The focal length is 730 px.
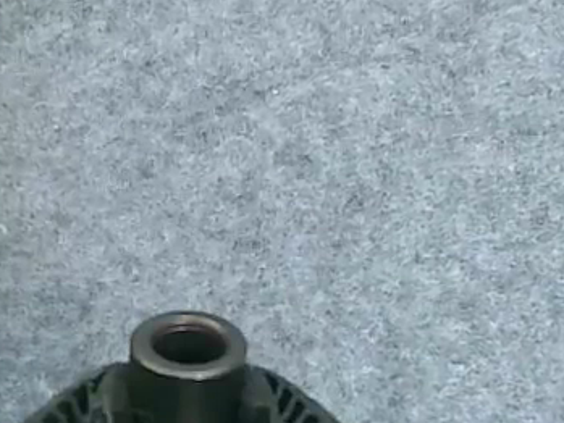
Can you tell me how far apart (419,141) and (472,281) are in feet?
0.141

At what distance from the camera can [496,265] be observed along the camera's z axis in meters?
0.196

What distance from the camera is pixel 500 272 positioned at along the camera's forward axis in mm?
195

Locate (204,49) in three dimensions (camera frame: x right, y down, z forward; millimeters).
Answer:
(-23, -49, 223)

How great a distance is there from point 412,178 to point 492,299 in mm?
40

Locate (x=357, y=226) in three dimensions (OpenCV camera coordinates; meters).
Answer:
(0.021, 0.004, 0.202)

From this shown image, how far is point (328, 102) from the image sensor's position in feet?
0.706

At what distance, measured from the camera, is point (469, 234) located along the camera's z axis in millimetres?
199

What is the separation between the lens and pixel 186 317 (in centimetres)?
12.4

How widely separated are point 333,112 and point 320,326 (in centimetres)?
6.3

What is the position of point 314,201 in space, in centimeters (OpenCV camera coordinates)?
(0.9, -0.3, 20.5)

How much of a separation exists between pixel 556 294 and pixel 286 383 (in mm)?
102

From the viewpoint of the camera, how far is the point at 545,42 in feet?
0.714

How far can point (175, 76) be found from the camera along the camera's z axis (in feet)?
0.724

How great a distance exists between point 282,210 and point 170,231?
0.105 feet

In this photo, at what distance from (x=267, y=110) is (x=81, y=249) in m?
0.067

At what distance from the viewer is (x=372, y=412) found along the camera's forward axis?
185mm

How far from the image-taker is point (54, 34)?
22.8 centimetres
